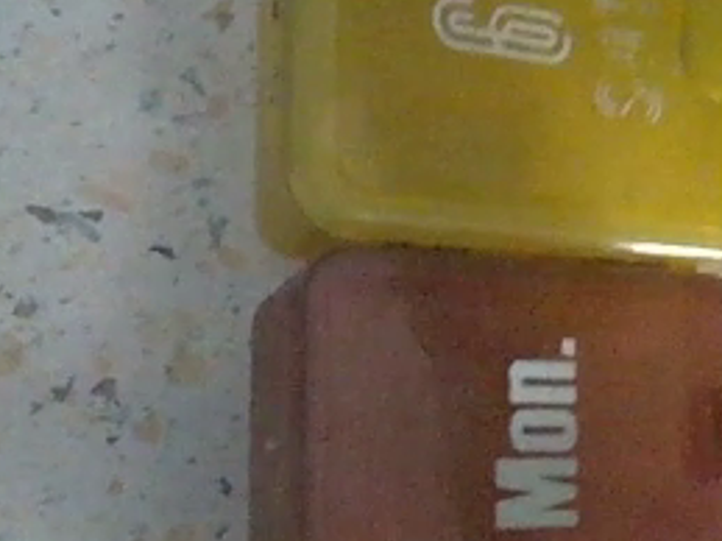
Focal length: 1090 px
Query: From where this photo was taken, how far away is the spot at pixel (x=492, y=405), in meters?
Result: 0.085
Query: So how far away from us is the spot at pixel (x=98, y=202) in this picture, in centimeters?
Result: 10.8
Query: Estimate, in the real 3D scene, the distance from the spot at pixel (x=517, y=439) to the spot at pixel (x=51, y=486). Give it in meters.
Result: 0.045
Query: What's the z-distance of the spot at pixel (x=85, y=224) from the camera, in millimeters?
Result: 107
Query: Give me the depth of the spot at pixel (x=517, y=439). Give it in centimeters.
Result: 8.5
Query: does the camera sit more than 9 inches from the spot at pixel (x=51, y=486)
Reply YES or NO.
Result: NO
